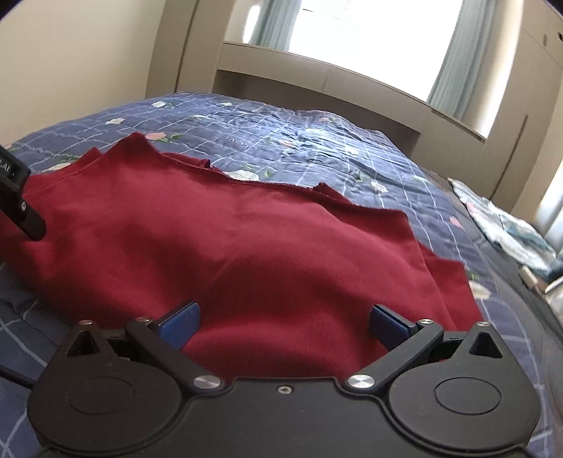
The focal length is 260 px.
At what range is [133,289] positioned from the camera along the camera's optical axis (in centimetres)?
14.3

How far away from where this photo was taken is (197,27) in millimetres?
1223

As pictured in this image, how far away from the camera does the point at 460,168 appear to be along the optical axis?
1.461 meters

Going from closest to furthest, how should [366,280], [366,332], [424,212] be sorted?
[366,332] < [366,280] < [424,212]

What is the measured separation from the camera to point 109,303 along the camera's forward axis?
0.127 metres

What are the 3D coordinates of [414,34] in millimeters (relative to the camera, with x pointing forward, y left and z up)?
(1364, -992, 1601)

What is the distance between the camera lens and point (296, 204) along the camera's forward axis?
28.7 centimetres

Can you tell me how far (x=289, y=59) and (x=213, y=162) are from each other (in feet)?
4.500

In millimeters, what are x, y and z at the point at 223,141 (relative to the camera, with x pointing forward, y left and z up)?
(490, 123, 202)

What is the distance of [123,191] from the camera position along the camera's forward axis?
22.4cm

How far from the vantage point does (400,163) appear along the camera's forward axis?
711 millimetres

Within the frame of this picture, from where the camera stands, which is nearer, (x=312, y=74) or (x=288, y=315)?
(x=288, y=315)

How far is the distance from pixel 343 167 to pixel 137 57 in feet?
5.673

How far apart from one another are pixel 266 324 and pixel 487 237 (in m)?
0.728

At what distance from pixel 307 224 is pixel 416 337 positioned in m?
0.162

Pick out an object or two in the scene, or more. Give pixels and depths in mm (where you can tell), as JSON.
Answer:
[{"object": "light patterned cloth", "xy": [510, 229], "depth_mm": 697}, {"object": "quilt", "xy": [316, 140]}]

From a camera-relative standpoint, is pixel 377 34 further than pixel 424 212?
Yes

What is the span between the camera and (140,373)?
5.3 centimetres
